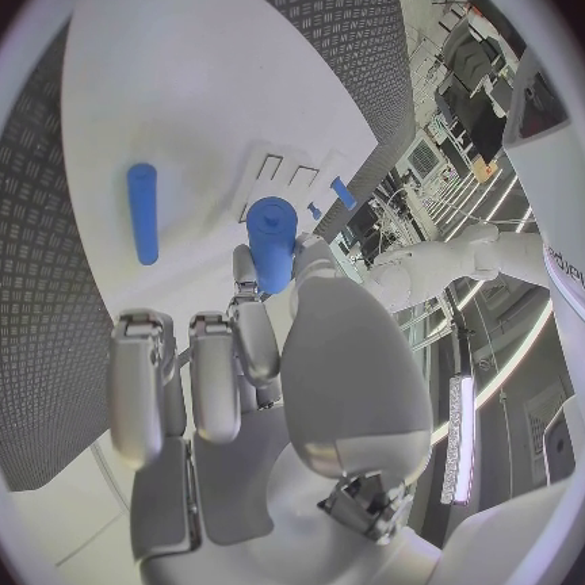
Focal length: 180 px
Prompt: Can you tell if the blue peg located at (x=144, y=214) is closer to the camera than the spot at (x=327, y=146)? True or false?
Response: True.

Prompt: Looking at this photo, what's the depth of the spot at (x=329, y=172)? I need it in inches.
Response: The spot at (x=329, y=172) sits 8.9 inches from the camera.

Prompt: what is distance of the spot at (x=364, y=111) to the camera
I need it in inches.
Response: In this image, the depth of the spot at (x=364, y=111) is roughly 6.7 inches.

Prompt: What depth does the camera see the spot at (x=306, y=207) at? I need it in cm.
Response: Looking through the camera, the spot at (x=306, y=207) is about 25.4 centimetres away.

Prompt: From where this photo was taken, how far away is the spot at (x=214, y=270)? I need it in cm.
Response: From where the picture was taken, the spot at (x=214, y=270) is about 19.6 centimetres away.

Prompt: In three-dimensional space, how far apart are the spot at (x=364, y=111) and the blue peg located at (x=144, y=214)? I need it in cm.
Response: The vector from the spot at (x=364, y=111) to the blue peg located at (x=144, y=214) has a length of 24.0 centimetres.

